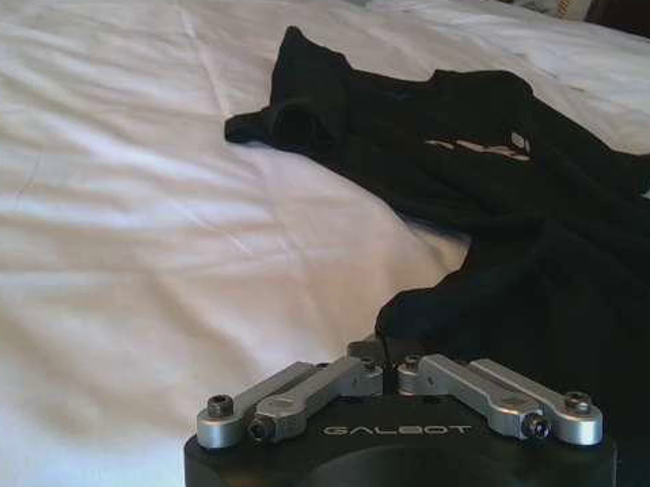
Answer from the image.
is point [392, 296] further away than 56cm from cam
Write 1 for yes and 0 for no.
Answer: 0
Estimate depth: point [354, 280]. A rough figure will do. Tell me briefly.
Answer: The camera is separated from point [354, 280] by 30cm.
Guess how far point [438, 174] is from the lens. A rough figure will do. Tell me briefly.
Answer: Point [438, 174] lies at roughly 43cm from the camera.
Seen from the camera, which is farther off, point [255, 328] or point [489, 128]? Answer in a sentence.
Answer: Of the pair point [255, 328] and point [489, 128], the one farther out is point [489, 128].
Along the viewing direction, how far away is point [525, 72]? A rough figure will do. Tell me briefly.
Answer: By my estimate, point [525, 72] is 105cm from the camera.
Is point [135, 434] less than 10cm away from where the picture was taken? Write 1 for yes and 0 for no.
Answer: 0
